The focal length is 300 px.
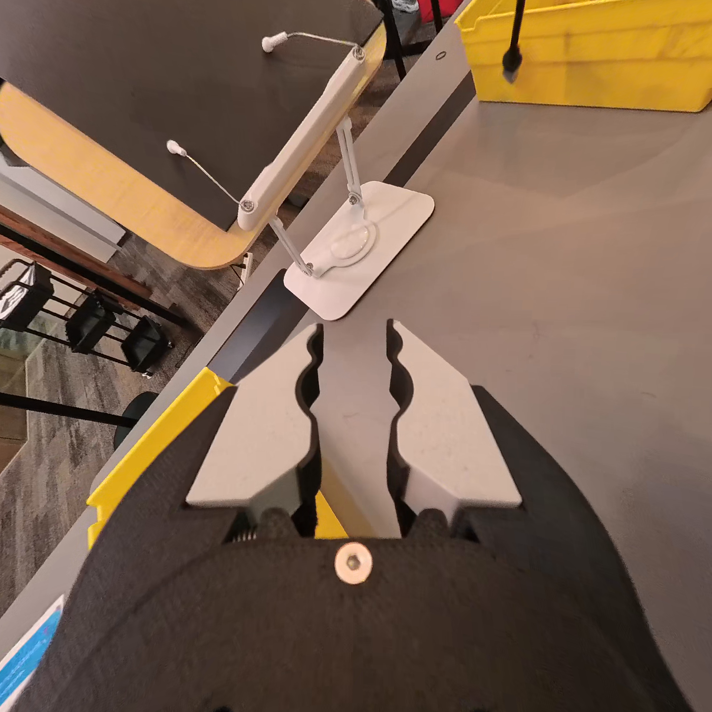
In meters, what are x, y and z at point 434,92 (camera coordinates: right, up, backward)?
(0.135, 0.453, -0.513)

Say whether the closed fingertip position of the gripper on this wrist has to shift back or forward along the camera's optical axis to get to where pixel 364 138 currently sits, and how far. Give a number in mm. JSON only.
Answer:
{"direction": "forward", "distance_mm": 407}

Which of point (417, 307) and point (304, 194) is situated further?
point (304, 194)

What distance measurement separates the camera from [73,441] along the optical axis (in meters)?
2.04

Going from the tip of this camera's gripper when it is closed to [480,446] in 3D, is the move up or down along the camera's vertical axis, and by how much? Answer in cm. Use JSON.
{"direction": "down", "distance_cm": 3.8}

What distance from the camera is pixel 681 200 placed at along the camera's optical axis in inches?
10.77

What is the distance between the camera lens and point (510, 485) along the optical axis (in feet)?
0.21

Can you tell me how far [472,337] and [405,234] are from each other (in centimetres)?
18.4

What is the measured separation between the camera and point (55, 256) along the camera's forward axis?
1.37 metres

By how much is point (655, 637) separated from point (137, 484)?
0.991ft

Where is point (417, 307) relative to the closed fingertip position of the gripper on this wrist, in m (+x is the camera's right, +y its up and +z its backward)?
(0.075, 0.043, -0.210)

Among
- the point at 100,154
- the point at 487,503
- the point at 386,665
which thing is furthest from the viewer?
the point at 100,154

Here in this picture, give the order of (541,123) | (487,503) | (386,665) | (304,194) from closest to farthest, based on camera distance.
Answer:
(386,665) → (487,503) → (541,123) → (304,194)

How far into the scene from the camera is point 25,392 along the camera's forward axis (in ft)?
9.17

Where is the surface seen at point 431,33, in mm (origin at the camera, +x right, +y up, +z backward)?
(494, 2109, -1956)

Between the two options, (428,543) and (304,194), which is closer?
(428,543)

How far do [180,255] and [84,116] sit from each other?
142 mm

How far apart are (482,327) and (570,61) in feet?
1.02

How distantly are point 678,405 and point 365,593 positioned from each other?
297mm

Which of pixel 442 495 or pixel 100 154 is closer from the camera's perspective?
pixel 442 495

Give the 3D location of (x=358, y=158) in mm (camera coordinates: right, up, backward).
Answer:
(5, 357, -541)

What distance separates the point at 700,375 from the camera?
0.732 feet

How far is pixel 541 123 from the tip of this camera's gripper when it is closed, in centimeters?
43.3

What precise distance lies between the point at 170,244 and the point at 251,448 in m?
0.29

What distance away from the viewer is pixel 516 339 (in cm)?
29.5

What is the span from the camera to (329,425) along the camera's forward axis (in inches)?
13.95

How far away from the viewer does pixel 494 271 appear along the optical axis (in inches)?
13.12
